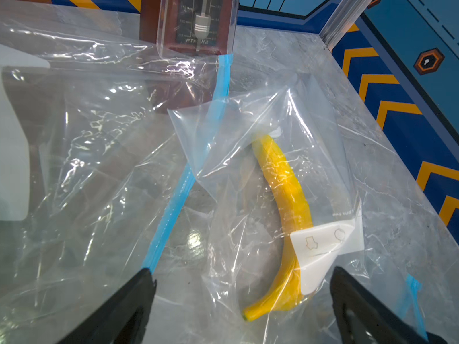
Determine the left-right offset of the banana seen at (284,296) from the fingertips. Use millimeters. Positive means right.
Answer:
38
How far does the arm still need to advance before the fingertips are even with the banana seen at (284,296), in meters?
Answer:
0.05
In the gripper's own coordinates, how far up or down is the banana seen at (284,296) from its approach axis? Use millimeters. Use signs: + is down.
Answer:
91
